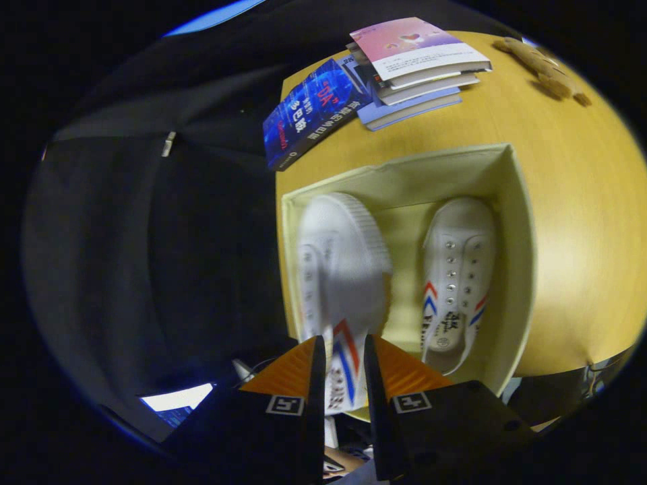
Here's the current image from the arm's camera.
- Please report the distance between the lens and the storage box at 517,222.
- 11.9 cm.
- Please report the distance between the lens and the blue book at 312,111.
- 33.9 cm.
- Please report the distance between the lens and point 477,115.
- 21.3 cm.
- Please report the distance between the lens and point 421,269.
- 27.9 cm.
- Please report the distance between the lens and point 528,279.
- 9.5 cm.
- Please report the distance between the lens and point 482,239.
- 18.8 cm.
